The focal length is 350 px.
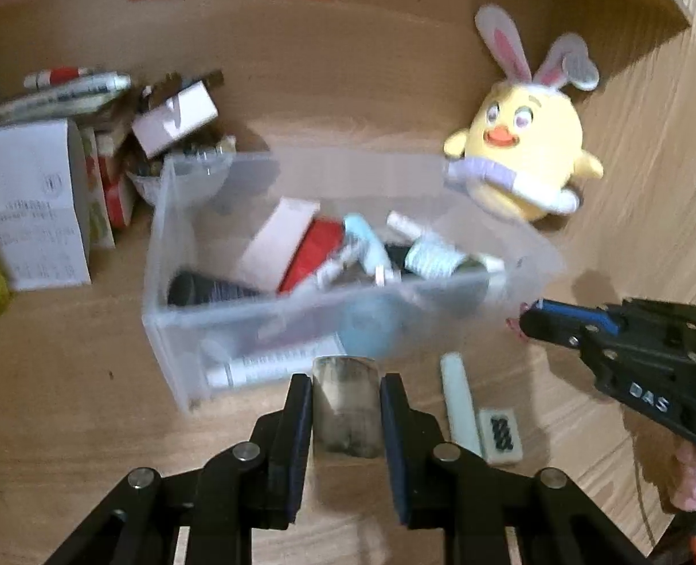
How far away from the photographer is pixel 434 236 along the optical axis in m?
0.317

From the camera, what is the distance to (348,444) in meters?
0.103

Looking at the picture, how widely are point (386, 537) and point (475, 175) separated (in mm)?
350

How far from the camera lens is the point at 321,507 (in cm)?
14.8

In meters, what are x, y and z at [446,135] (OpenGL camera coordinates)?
(0.136, 0.204, -0.446)

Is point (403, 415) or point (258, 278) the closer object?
point (403, 415)

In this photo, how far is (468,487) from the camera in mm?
62

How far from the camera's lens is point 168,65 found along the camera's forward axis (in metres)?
0.270

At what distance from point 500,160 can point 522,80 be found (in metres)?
0.124

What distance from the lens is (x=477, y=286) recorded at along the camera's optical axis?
0.193m

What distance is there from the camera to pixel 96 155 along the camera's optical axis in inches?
8.29

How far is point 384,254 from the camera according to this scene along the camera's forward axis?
0.282 metres

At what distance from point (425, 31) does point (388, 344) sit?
364 millimetres

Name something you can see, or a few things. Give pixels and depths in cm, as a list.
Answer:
- small cylindrical jar [347,412]: 10.9 cm
- red packet [314,253]: 25.2 cm
- wooden tabletop [62,414]: 14.8 cm
- white marker [271,369]: 18.5 cm
- pale card [280,239]: 24.7 cm

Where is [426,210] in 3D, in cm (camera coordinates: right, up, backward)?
(8.0, 7.4, -35.0)

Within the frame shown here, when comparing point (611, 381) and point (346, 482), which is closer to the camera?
point (611, 381)

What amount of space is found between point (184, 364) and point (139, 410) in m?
0.058

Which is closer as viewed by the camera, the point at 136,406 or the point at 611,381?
the point at 611,381
